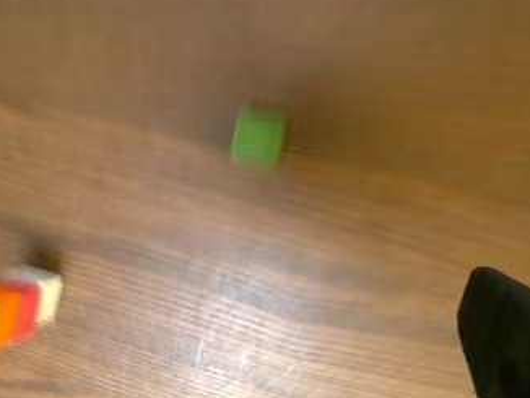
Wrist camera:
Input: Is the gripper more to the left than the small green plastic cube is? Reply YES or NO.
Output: YES
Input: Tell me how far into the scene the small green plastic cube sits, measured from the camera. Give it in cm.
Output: 30.1 centimeters
